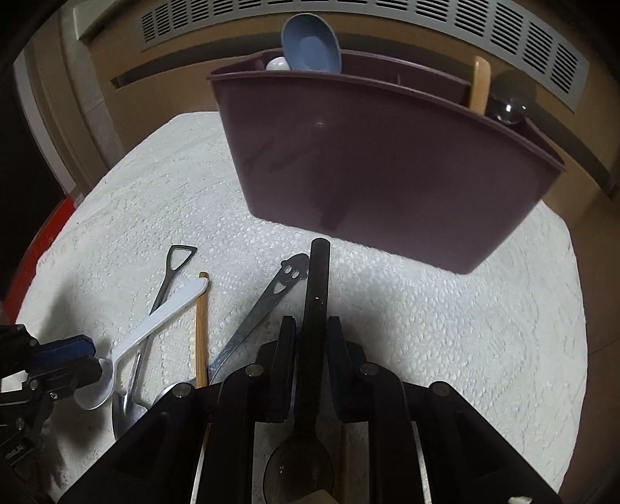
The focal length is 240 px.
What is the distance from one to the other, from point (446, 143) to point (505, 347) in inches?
5.32

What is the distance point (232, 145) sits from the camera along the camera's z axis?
0.119 meters

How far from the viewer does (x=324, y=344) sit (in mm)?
119

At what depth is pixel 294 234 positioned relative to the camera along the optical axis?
6.30 inches

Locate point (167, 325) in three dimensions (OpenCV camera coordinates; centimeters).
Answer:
(-8.7, 3.9, 12.5)

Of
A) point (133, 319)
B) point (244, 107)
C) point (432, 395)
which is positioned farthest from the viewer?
point (133, 319)

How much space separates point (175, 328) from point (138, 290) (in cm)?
4.6

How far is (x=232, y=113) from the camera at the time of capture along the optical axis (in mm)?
98

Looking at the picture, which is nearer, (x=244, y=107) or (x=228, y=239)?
(x=244, y=107)

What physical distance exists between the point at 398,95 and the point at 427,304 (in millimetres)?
115

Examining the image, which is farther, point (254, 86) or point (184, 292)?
point (184, 292)

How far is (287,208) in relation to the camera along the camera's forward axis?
0.149m

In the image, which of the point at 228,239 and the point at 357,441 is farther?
the point at 228,239

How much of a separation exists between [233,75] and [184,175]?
0.484ft

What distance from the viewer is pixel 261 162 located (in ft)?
0.399

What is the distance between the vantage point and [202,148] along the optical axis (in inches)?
8.70

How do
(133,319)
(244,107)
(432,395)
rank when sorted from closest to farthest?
1. (432,395)
2. (244,107)
3. (133,319)

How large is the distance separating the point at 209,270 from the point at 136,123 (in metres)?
0.455

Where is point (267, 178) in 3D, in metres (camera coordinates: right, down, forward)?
(-0.024, -0.049, 0.132)

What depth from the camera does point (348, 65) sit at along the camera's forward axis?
0.373 ft

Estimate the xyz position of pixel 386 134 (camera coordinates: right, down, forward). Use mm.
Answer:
(32, -53, 84)

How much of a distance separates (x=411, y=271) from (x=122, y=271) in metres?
0.210

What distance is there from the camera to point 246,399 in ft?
0.212
